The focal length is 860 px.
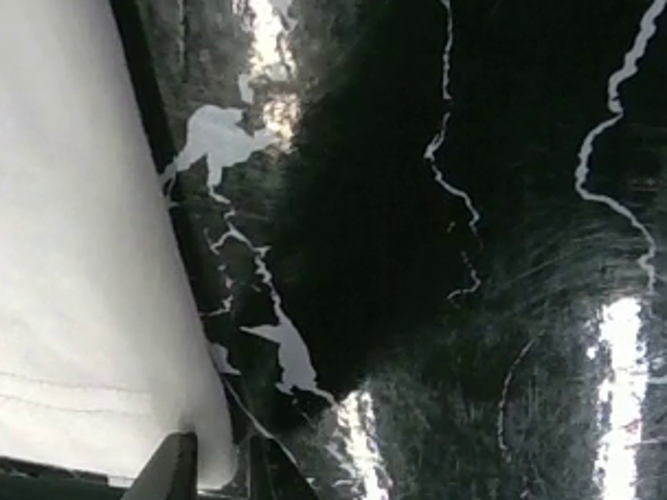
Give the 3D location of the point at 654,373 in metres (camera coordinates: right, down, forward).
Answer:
(0.044, 0.017, 0.123)

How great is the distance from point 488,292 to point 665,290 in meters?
0.022

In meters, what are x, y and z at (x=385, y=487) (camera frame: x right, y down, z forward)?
(0.009, 0.042, 0.151)

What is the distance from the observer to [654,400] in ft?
0.411

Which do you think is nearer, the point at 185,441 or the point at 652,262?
the point at 652,262

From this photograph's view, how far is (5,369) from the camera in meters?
0.140

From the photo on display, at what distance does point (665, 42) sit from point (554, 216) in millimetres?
24

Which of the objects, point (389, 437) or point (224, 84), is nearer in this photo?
point (224, 84)

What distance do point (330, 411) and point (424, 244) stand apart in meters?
0.039

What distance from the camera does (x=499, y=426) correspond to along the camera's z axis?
0.445 feet

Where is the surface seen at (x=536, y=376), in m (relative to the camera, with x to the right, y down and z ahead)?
(0.029, 0.019, 0.128)

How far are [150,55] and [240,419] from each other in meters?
0.068

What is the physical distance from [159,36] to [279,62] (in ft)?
0.051

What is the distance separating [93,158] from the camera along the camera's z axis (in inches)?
4.45

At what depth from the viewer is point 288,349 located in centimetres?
13.6

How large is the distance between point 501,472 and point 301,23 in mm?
80

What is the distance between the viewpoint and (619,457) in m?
0.134

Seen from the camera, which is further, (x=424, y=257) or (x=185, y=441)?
(x=185, y=441)

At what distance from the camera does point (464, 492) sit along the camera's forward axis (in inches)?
5.78

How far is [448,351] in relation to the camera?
12.9 centimetres

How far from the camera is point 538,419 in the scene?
0.133 metres
